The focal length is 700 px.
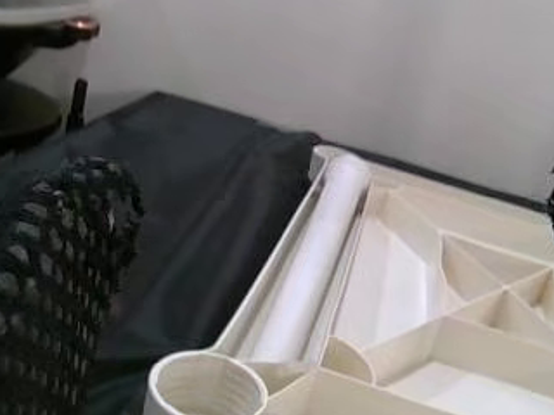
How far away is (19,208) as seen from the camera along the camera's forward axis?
0.078 metres

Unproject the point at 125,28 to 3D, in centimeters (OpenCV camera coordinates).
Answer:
(-20.2, -24.0, 92.2)

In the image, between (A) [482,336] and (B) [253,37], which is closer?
(A) [482,336]

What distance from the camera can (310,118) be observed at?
91.5cm

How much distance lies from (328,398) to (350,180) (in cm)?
34.1

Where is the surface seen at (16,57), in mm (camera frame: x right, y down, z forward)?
(-298, -172, 793)

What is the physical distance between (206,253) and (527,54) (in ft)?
1.825

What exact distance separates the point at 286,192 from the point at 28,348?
59.6cm

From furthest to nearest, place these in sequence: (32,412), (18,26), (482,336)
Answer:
(18,26)
(482,336)
(32,412)

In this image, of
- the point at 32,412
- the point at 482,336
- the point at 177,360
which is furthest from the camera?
the point at 482,336

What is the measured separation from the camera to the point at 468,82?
2.868 ft

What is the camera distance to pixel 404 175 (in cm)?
72.0

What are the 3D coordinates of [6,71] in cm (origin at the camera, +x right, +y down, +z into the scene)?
(-31.7, -16.0, 81.2)

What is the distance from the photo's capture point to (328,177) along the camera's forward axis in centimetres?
64.9

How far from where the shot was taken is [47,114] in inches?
32.93

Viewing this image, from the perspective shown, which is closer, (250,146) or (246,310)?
(246,310)

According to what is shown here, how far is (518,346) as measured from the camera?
446 mm

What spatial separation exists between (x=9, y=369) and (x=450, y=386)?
1.177ft

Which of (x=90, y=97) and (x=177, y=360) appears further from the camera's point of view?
(x=90, y=97)

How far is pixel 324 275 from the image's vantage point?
44.5 cm

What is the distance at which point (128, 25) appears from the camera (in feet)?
3.019

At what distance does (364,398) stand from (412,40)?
63.6cm
